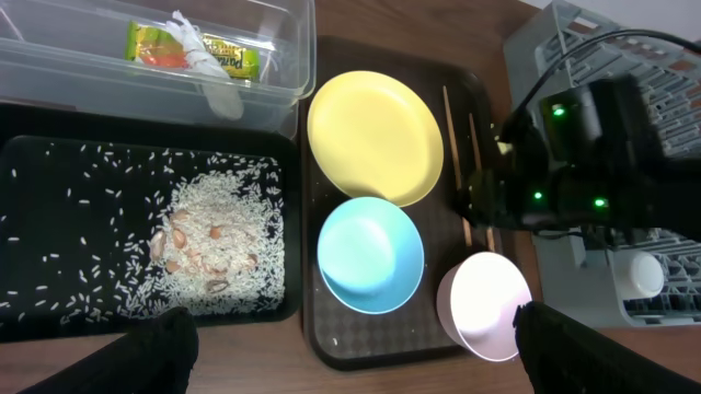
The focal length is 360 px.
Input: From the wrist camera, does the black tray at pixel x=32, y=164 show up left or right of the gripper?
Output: Left, no doubt.
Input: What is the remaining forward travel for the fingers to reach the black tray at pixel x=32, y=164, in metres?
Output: About 0.221 metres along the axis.
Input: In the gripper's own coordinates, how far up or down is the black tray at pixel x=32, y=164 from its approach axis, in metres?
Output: It's 0.039 metres down.
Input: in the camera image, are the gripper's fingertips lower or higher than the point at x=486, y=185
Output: The gripper's fingertips are lower in the camera image.
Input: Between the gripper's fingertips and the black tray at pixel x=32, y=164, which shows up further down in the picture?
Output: The gripper's fingertips are further down in the picture.
